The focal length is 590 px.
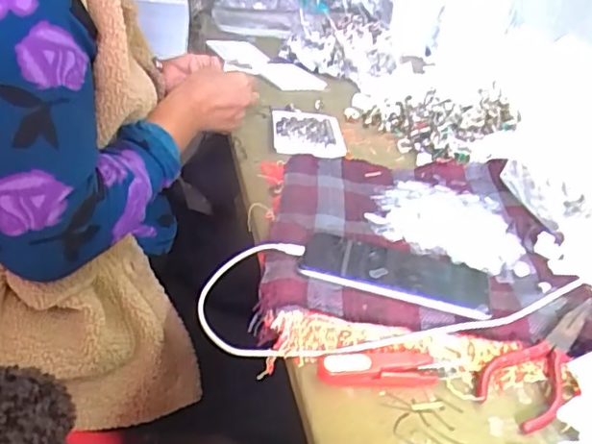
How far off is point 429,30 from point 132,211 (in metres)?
0.867

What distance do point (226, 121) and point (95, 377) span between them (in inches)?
13.11

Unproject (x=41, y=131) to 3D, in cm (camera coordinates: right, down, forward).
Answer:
(-21.4, -7.7, 50.1)

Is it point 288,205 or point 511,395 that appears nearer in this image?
point 511,395

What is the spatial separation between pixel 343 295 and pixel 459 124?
1.441 ft

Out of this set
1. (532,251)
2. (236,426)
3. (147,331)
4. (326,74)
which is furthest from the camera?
(326,74)

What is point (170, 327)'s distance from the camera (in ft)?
2.220

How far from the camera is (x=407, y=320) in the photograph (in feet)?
1.532

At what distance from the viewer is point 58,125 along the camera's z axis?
0.513m

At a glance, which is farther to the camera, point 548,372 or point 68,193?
point 68,193

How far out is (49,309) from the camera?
59.8 centimetres

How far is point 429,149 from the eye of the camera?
80.5 centimetres

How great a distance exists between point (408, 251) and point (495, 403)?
0.168 meters

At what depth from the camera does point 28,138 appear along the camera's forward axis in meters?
0.501

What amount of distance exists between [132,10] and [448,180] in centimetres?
41.2

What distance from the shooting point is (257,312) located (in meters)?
0.483

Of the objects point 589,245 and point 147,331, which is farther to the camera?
point 147,331

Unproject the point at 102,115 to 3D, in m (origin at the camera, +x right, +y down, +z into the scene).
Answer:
(-0.189, -0.104, 0.580)

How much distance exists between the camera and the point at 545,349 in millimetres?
459

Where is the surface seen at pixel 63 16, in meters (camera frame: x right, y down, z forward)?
(-0.201, -0.178, 0.516)

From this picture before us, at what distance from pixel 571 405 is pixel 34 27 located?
0.503 meters

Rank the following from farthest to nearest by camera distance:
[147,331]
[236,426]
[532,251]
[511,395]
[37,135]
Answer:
[236,426]
[147,331]
[532,251]
[37,135]
[511,395]

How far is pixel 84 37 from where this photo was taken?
530mm
